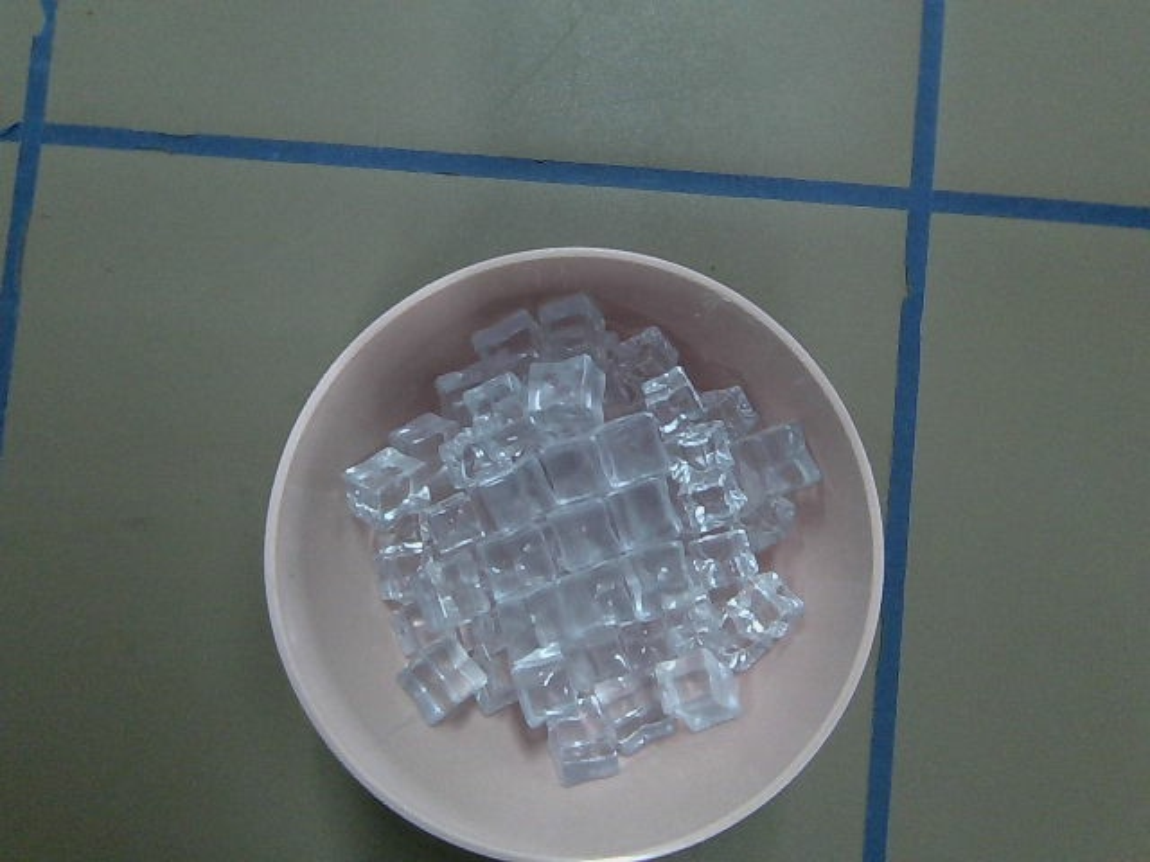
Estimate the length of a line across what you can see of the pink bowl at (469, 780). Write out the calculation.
True size: about 20.2 cm
Edges: (265, 554), (881, 554)
Apparent size = 881 - 265 = 616 px
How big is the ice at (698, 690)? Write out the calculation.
True size: about 2.8 cm
Edges: (684, 653), (711, 724)
Apparent size = sqrt((711 - 684)^2 + (724 - 653)^2) = 76 px
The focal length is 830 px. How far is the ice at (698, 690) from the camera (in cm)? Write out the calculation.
Depth = focal length * true size / apparent size = 830 * 2.8 / 76 = 30.6 cm
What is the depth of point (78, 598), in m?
0.369
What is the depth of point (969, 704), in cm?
36.2
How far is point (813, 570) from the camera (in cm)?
30.9
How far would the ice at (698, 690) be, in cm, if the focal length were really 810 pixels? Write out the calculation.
Depth = focal length * true size / apparent size = 810 * 2.8 / 76 = 29.8 cm
